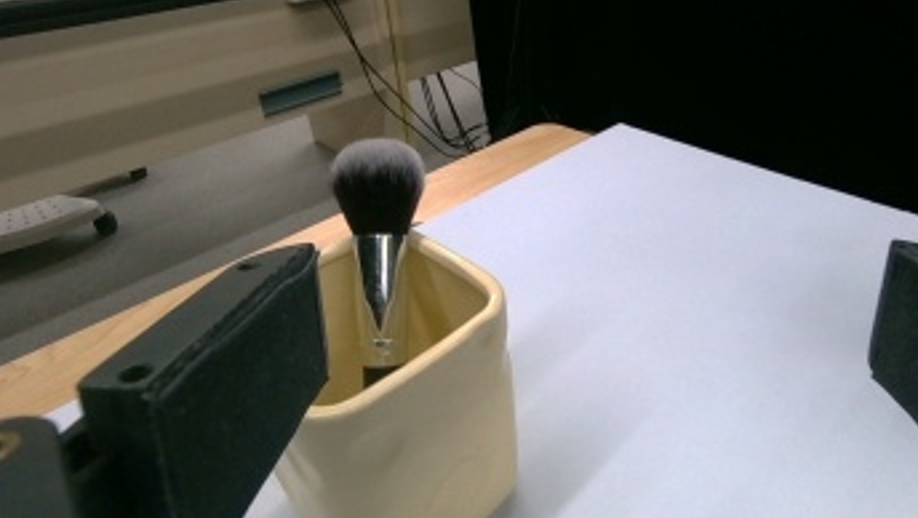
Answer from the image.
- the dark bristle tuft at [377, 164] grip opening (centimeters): 3.2
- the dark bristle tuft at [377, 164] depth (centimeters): 21.3
